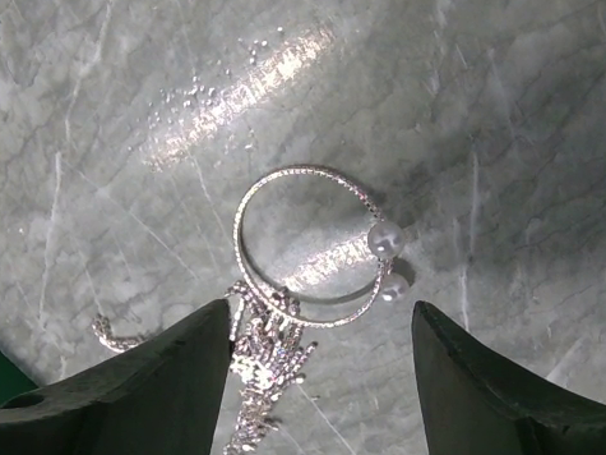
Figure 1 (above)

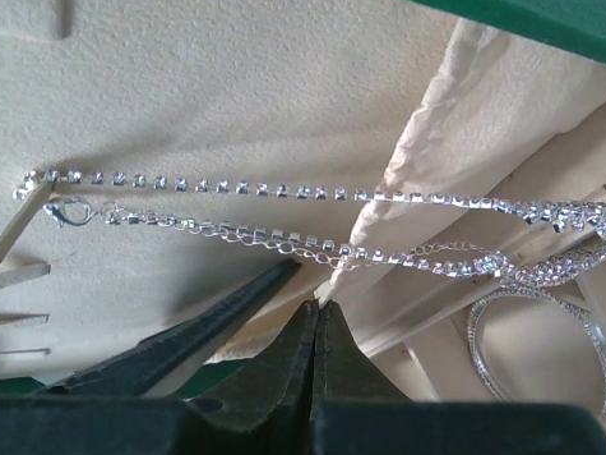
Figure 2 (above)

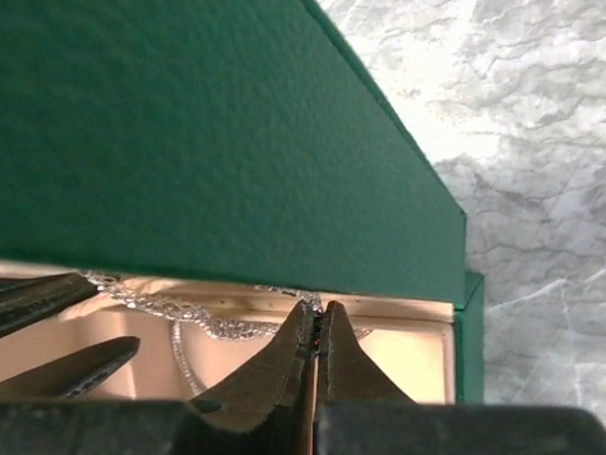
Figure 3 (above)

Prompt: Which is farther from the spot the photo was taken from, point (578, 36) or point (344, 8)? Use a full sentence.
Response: Comparing how far point (578, 36) and point (344, 8) are from the camera, the farther is point (344, 8).

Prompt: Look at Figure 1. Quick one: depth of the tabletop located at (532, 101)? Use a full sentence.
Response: The depth of the tabletop located at (532, 101) is 0.135 metres.

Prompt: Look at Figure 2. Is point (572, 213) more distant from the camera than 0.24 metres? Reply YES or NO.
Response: NO

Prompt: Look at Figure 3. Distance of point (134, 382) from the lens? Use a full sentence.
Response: The depth at point (134, 382) is 0.248 metres.

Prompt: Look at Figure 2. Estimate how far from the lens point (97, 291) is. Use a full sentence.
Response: Measured from the camera, point (97, 291) is 0.159 metres away.

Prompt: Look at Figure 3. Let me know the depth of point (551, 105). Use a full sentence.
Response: The distance between the camera and point (551, 105) comes out to 0.182 metres.

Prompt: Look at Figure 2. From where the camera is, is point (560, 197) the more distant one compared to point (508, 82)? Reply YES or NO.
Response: YES

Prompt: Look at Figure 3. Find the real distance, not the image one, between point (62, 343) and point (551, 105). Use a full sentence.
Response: The straight-line distance between point (62, 343) and point (551, 105) is 0.244 metres.

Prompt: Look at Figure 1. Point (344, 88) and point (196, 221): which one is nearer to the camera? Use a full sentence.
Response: Of point (344, 88) and point (196, 221), the shallower in depth is point (344, 88).

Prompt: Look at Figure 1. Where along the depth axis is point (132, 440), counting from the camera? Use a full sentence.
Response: Seen from the camera, point (132, 440) lies at a depth of 0.080 metres.

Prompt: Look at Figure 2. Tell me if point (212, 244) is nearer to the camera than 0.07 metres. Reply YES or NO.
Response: NO

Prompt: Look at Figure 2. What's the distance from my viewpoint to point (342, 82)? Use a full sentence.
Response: The distance from the camera to point (342, 82) is 0.091 metres.

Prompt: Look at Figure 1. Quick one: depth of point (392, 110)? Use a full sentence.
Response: The picture puts point (392, 110) at a depth of 0.148 metres.

